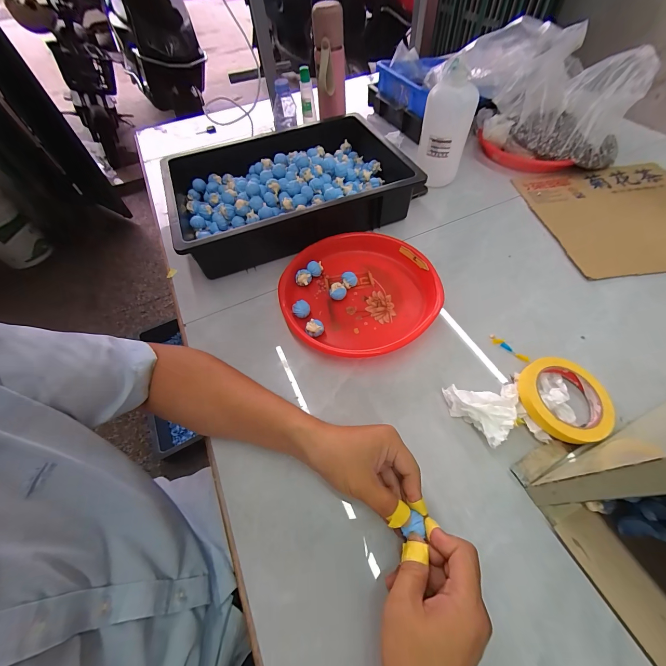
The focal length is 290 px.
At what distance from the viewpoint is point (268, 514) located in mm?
329

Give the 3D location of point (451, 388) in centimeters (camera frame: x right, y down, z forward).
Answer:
(15.1, 7.1, 37.6)

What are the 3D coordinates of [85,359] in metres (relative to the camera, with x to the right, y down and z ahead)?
(-0.248, 0.026, 0.295)

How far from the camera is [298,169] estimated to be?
58.7 cm

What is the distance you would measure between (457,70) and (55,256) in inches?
80.66

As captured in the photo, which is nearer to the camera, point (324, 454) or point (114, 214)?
point (324, 454)

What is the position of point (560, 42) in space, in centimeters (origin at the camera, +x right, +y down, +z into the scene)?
(51.2, -65.3, 66.1)

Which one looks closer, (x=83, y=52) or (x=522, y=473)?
(x=522, y=473)

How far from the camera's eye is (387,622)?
0.229m

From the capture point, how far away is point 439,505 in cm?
32.9

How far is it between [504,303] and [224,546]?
56.1cm

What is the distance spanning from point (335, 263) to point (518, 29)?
2.398 feet

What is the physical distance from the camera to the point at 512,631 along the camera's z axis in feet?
0.882

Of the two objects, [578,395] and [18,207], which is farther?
[18,207]

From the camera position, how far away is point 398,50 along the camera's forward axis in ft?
2.530

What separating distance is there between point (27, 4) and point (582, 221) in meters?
2.615

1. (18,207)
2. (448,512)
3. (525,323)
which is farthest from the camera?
(18,207)

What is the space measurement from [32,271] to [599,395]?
7.712 ft

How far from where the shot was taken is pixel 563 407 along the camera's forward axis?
0.360 metres

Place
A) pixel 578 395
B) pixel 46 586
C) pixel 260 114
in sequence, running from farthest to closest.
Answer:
1. pixel 260 114
2. pixel 578 395
3. pixel 46 586

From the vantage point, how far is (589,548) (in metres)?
0.291

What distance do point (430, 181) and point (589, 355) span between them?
452 millimetres

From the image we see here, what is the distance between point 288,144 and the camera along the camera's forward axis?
2.121ft
